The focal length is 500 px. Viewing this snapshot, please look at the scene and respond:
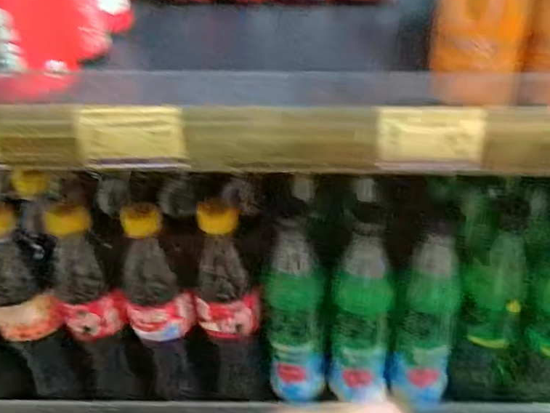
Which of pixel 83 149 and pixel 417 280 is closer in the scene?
pixel 83 149

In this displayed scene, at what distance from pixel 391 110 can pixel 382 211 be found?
0.454 feet

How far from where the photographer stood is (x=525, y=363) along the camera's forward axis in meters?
0.48

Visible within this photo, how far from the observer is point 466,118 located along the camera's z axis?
300 millimetres

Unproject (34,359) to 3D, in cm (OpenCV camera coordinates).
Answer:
(-24.1, 15.4, 54.4)

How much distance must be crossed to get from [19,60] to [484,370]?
1.597ft

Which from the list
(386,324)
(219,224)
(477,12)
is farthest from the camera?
(386,324)

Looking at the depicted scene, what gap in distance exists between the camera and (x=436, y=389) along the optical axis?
50.5cm

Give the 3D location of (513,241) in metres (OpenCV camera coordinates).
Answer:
(0.213, 0.032, 0.426)

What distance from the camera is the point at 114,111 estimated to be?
327 mm

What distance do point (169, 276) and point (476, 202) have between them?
27.7 centimetres

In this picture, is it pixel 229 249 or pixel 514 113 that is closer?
pixel 514 113

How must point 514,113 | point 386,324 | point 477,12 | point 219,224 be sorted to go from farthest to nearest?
1. point 386,324
2. point 219,224
3. point 514,113
4. point 477,12

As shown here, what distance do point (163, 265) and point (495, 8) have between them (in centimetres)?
32.9

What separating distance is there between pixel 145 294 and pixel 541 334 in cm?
36.4

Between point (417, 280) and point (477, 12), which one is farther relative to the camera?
point (417, 280)

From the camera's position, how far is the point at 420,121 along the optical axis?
30.5cm

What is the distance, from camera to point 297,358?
19.45 inches

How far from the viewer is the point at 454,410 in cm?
51.2

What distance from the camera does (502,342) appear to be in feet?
1.53

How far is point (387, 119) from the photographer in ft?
1.00

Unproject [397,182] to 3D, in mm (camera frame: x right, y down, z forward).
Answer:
(106, -20, 418)

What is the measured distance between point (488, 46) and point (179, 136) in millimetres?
201
